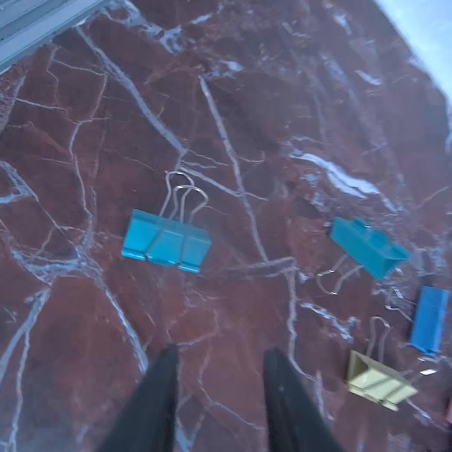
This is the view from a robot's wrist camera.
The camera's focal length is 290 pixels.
The off-center distance of the teal clip at <376, 254> from the gripper centerline is 11.0 centimeters right.
The along-axis distance from the fingertips to the teal clip at <376, 254> works out to 10.5 centimeters.
